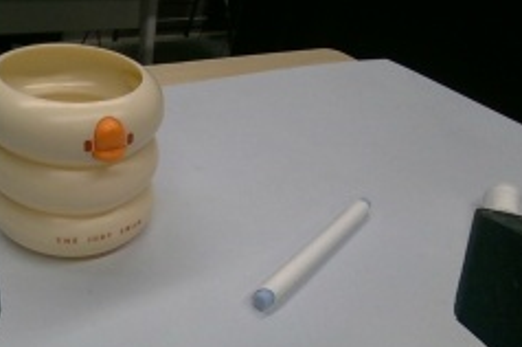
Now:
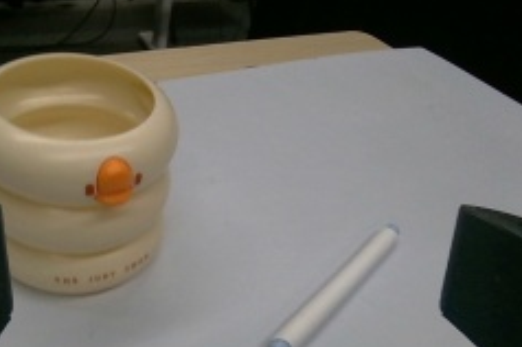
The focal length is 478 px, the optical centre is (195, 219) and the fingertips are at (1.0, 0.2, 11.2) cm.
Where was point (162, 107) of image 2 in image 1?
[150, 81]
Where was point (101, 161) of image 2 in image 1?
[98, 119]
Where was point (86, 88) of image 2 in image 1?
[81, 77]
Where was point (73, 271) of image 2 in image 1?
[73, 232]
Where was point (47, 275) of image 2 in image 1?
[48, 236]
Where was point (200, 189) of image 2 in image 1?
[187, 174]
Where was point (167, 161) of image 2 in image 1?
[155, 128]
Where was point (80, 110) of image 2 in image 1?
[75, 96]
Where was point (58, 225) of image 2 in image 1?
[59, 184]
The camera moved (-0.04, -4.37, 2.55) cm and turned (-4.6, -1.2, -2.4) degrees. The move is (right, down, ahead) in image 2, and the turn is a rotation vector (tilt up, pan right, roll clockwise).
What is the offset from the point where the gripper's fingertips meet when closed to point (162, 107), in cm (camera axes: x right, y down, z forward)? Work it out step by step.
Same point in image 1: (150, 81)
Lens distortion: small
Without the rotation = (150, 81) rotated by (4.6, 1.2, 2.4) degrees = (166, 37)
Disparity in y = 37 − 107 = -70 px
Pixels from centre = 37 − 219 = -182 px
Depth = (focal length × move down − pixels from centre × move ahead) ÷ disparity = (478 × (-4.37) − (-182) × 2.55) ÷ (-70) = (-2088.86 − (-464.1)) ÷ (-70) = -1624.76 ÷ (-70) = 23.2 cm
Right of the camera = (x − centre x) × depth ÷ focal length = (162 − 195) × 23.2 ÷ 478 = -1.6 cm
Down from the camera = (y − centre y) × depth ÷ focal length = (107 − 219) × 23.2 ÷ 478 = -5.4 cm
Offset = (right, down, depth) − fingertips = (-1.6, -5.4, 23.2) − (1.0, 0.2, 11.2) = (-2.6, -5.6, 12.0) cm
Would the fingertips close on that exact spot? no
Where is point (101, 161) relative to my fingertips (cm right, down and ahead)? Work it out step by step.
Same point in image 1: (98, 119)
Lens distortion: small
Without the rotation = (98, 119) rotated by (4.6, 1.2, 2.4) degrees = (112, 75)
Disparity in y = 75 − 161 = -86 px
Pixels from centre = 75 − 219 = -144 px
Depth = (focal length × move down − pixels from centre × move ahead) ÷ disparity = (478 × (-4.37) − (-144) × 2.55) ÷ (-86) = (-2088.86 − (-367.2)) ÷ (-86) = -1721.66 ÷ (-86) = 20.0 cm
Right of the camera = (x − centre x) × depth ÷ focal length = (101 − 195) × 20.0 ÷ 478 = -3.9 cm
Down from the camera = (y − centre y) × depth ÷ focal length = (161 − 219) × 20.0 ÷ 478 = -2.4 cm
Offset = (right, down, depth) − fingertips = (-3.9, -2.4, 20.0) − (1.0, 0.2, 11.2) = (-4.9, -2.6, 8.8) cm
Would the fingertips close on that exact spot? no
